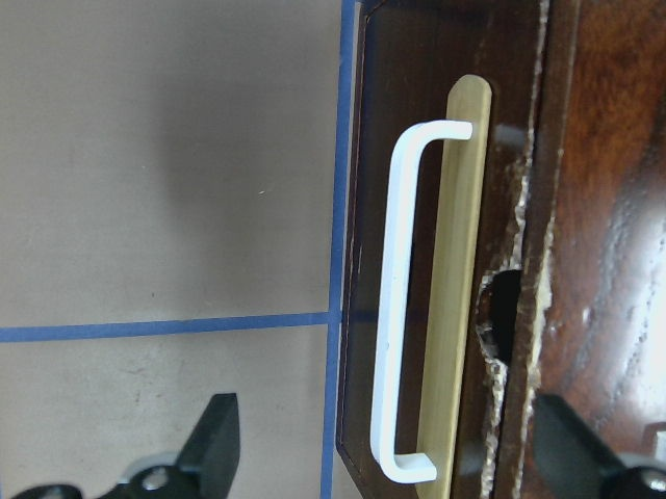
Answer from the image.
With the drawer @ <376, 125> as zero, what's the depth of point <346, 258>?
1: 3.5 cm
2: 5.8 cm
Answer: 2: 5.8 cm
With point <613, 61> as zero, what's the depth of point <474, 79>?
1: 12.0 cm
2: 6.8 cm
3: 3.9 cm
Answer: 3: 3.9 cm
With point <72, 81> as zero, what's the depth of point <177, 372>?
1: 5.4 cm
2: 10.4 cm
Answer: 1: 5.4 cm
Need depth of point <393, 395> from the camera.
1: 21.6 cm
2: 38.2 cm
Answer: 1: 21.6 cm
